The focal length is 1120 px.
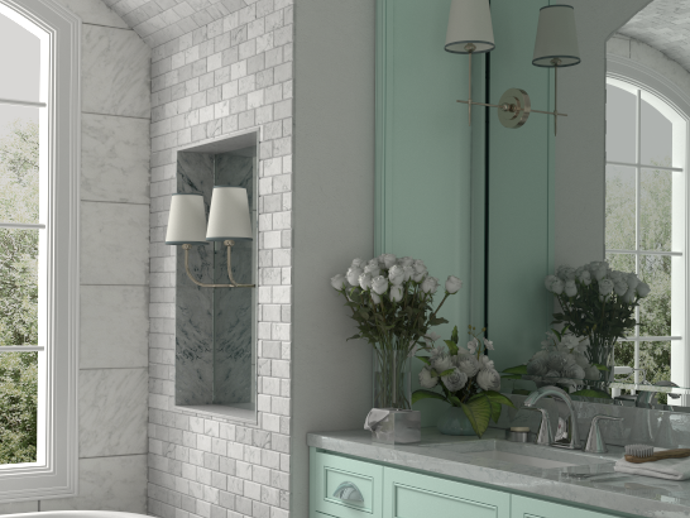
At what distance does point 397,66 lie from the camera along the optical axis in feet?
13.8

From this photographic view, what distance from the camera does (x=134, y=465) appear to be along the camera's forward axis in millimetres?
4910

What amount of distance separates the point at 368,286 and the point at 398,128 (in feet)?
2.33

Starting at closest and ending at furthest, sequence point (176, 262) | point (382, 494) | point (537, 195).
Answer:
point (382, 494), point (537, 195), point (176, 262)

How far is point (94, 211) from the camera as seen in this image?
484 centimetres

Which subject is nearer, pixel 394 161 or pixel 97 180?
pixel 394 161

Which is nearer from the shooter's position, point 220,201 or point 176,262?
point 220,201

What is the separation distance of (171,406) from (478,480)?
1.90 meters

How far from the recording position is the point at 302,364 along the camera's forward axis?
3999 millimetres

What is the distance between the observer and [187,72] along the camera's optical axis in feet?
15.4

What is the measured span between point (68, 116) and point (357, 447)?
6.70 ft

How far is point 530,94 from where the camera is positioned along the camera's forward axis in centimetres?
415

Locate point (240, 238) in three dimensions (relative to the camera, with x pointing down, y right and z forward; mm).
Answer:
(-78, -395, 4223)

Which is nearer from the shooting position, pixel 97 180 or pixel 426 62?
pixel 426 62

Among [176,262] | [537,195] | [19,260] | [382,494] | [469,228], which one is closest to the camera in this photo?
[382,494]

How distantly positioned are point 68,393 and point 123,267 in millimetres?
603

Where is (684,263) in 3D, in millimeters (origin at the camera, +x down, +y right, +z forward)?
(15, 1060, 3561)

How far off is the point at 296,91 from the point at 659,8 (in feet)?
4.09

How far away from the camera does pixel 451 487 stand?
3.34 metres

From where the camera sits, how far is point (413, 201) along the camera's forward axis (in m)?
4.23

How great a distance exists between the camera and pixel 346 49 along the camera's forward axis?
13.6ft

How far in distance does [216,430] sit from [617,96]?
197cm

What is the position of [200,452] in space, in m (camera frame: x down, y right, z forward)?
(0.79, -0.59, 4.53)
